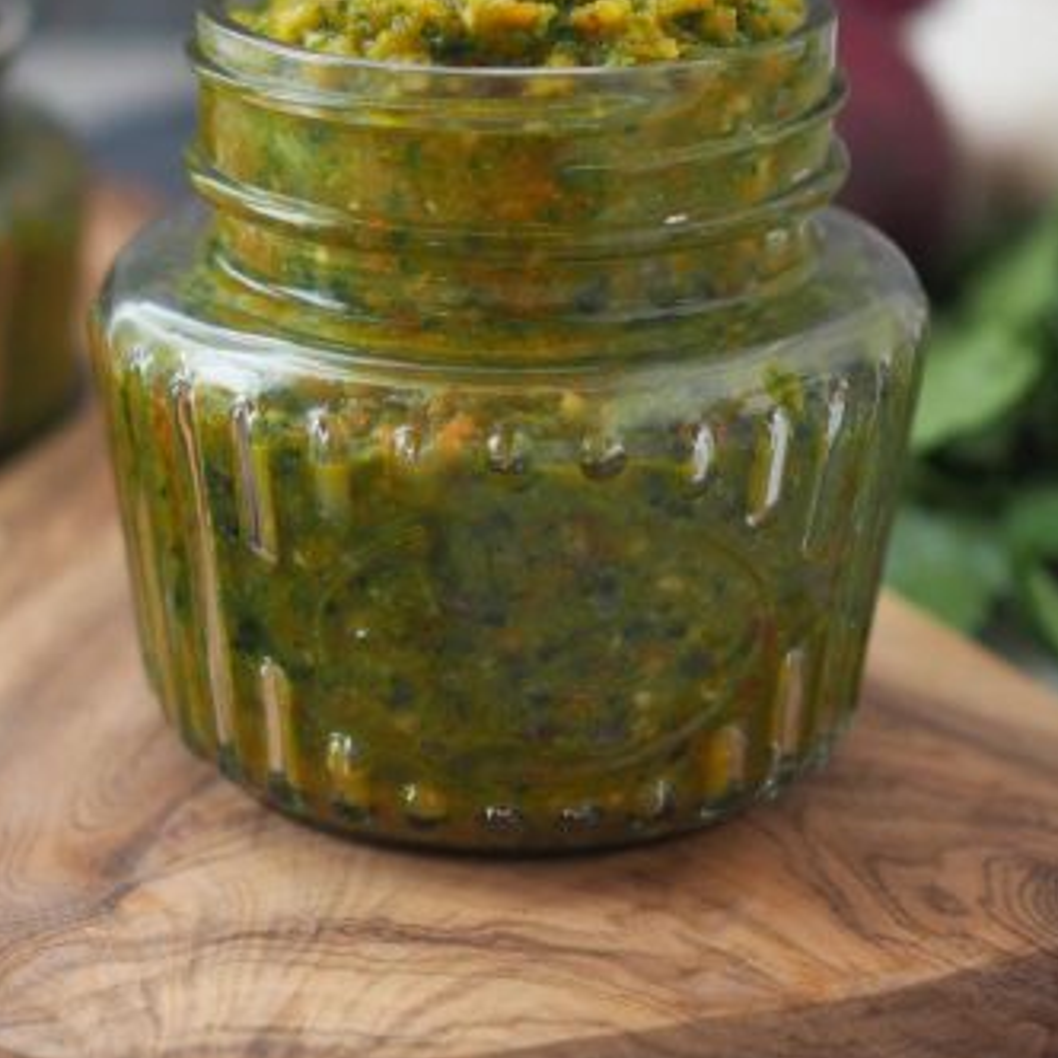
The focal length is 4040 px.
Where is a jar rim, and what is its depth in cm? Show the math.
Pixel: (463, 78)
Edges: (195, 58), (826, 46)
Size in pixels = √((826 − 195)² + (58 − 46)²) = 631 px
True size ≈ 6.6 cm
Distance from the camera = focal length × true size ÷ size in pixels = 4040 × 6.6 ÷ 631 = 42.3 cm
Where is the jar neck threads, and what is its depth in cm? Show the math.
Pixel: (511, 189)
Edges: (205, 195), (842, 176)
Size in pixels = √((842 − 205)² + (195 − 176)²) = 637 px
True size ≈ 6.7 cm
Distance from the camera = focal length × true size ÷ size in pixels = 4040 × 6.7 ÷ 637 = 42.5 cm
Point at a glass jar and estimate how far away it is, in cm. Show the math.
Pixel: (508, 438)
Edges: (438, 846), (578, 74)
Size in pixels = √((578 − 438)² + (846 − 74)²) = 785 px
True size ≈ 8.3 cm
Distance from the camera = focal length × true size ÷ size in pixels = 4040 × 8.3 ÷ 785 = 42.7 cm
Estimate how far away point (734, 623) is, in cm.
43.4
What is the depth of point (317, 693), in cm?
43.6
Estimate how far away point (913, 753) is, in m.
0.465
